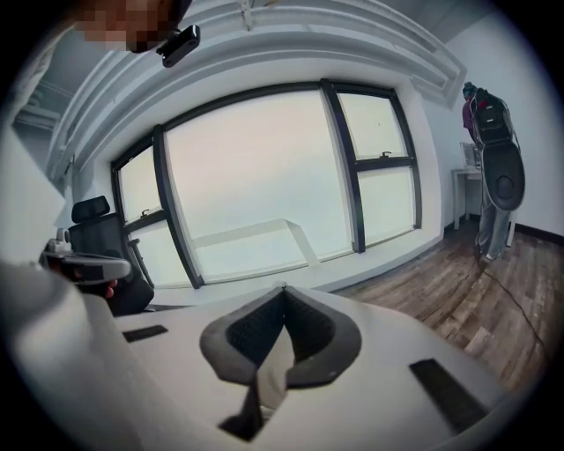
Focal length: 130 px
Input: Camera distance of the surface at (307,134)?
1: 2248 mm
2: 499 mm
3: 1059 mm
Output: 3: 1059 mm
Input: Q: distance between the surface at (245,212) and the surface at (322,247)?
1: 787 mm
2: 406 mm
Output: 1: 787 mm
Input: Give me the range from the camera to the surface at (363,292).
1: 816 mm
2: 378 mm
3: 1762 mm
Output: 1: 816 mm
Input: Give me the depth of the surface at (245,212).
1: 257 mm
2: 122 mm
3: 1138 mm
4: 541 mm
Output: 3: 1138 mm
Input: How far off is the surface at (316,224) from whoever took this picture?
1: 686 mm
2: 2119 mm
3: 390 mm
4: 1206 mm
Output: 4: 1206 mm
Input: Check: the surface at (190,218) nearer than 650 mm to camera?
1: No
2: Yes
Output: 1: No
